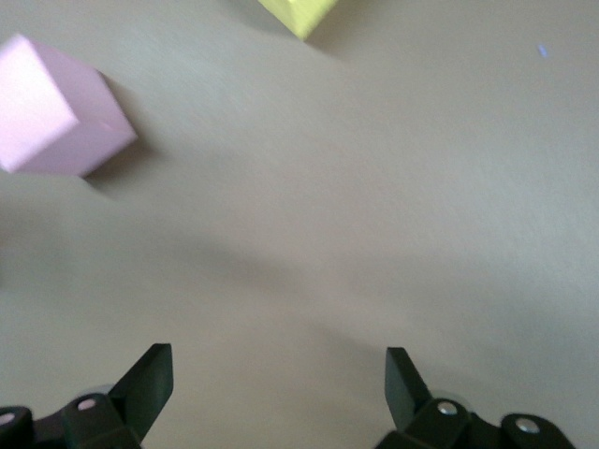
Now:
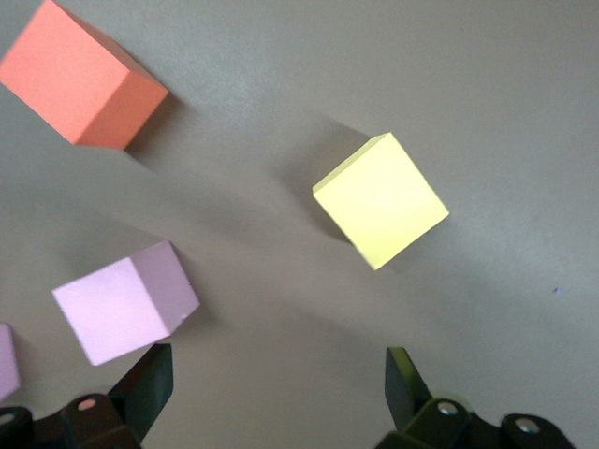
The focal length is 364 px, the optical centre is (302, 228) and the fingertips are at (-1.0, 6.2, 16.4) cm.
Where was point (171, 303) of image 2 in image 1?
[87, 101]
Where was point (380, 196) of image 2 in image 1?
out of view
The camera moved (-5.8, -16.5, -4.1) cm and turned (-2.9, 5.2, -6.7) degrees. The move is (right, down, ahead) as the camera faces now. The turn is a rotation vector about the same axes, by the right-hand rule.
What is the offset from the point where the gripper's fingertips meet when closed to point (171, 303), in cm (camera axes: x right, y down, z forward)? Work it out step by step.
In image 1: (87, 101)
Lens distortion: small
Without the rotation = (87, 101) rotated by (2.9, -5.2, 6.7) degrees = (54, 43)
Disparity in y = 43 - 303 = -260 px
Pixels from centre = 43 - 228 = -185 px
Depth = (focal length * move down - pixels from centre * move ahead) / disparity = (364 * (-16.5) - (-185) * (-4.1)) / (-260) = (-6006 - 758.5) / (-260) = -6764.5 / (-260) = 26.0 cm
Right of the camera = (x - centre x) * depth / focal length = (171 - 302) * 26.0 / 364 = -9.4 cm
Down from the camera = (y - centre y) * depth / focal length = (303 - 228) * 26.0 / 364 = 5.4 cm
Offset = (right, down, depth) - fingertips = (-9.4, 5.4, 26.0) - (-1.0, 6.2, 16.4) = (-8.4, -0.8, 9.6) cm
Between the fingers? no
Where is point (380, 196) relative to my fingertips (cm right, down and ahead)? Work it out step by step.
In image 1: out of view, so can't triangulate
Estimated depth ~ 22.4 cm
Right of the camera = (x - centre x) * depth / focal length = (380 - 302) * 22.4 / 364 = 4.8 cm
Down from the camera = (y - centre y) * depth / focal length = (196 - 228) * 22.4 / 364 = -2.0 cm
Offset = (right, down, depth) - fingertips = (4.8, -2.0, 22.4) - (-1.0, 6.2, 16.4) = (5.8, -8.2, 6.0) cm
Between the fingers? no
